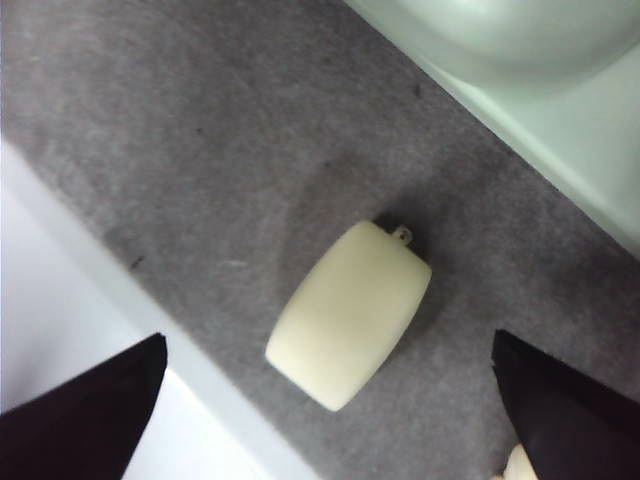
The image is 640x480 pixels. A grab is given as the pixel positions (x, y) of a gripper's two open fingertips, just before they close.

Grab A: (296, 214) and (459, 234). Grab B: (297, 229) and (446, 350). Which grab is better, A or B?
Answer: B

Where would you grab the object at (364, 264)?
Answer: [[295, 255], [425, 350]]

